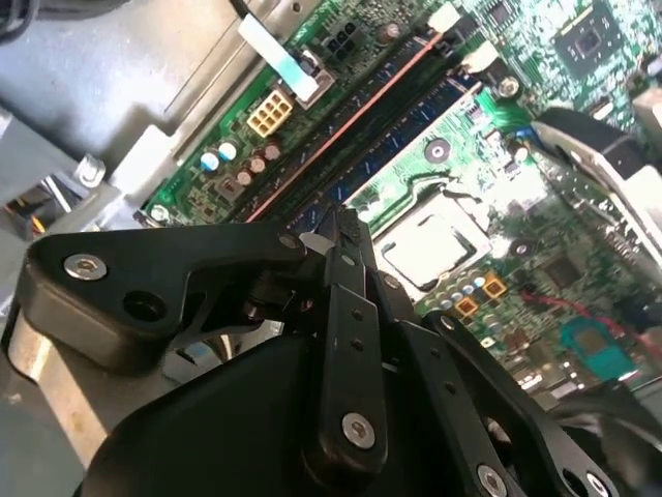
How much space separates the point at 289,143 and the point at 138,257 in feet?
0.375

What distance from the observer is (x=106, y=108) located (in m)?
0.195

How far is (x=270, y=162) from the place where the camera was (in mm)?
182

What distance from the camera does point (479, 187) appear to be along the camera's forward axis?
20.0 centimetres

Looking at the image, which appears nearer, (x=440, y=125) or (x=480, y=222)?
(x=440, y=125)

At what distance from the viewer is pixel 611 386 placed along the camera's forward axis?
0.651 ft

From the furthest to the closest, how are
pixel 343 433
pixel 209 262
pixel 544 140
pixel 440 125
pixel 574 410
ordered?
1. pixel 574 410
2. pixel 440 125
3. pixel 544 140
4. pixel 209 262
5. pixel 343 433

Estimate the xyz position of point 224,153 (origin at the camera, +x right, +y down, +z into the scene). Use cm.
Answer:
(-4.7, -4.2, 18.1)

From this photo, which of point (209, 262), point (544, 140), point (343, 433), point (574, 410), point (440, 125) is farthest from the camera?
point (574, 410)

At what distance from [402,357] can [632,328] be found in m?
0.207

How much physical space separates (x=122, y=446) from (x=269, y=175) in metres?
0.147

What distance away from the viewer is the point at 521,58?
0.169 metres

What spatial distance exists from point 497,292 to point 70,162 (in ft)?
0.751

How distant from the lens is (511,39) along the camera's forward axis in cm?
16.6

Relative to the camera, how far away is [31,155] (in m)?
0.179

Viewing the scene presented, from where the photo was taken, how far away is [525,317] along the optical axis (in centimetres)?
24.5

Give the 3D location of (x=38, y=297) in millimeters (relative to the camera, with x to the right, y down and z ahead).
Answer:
(-45, 8, 63)

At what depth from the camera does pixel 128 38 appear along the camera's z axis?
18.0 cm

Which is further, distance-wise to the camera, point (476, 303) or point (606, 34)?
point (476, 303)

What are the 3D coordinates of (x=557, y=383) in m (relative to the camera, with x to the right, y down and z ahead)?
(0.129, 0.077, 0.229)

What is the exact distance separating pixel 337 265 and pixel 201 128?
0.120 meters

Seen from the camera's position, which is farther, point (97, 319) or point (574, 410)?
point (574, 410)
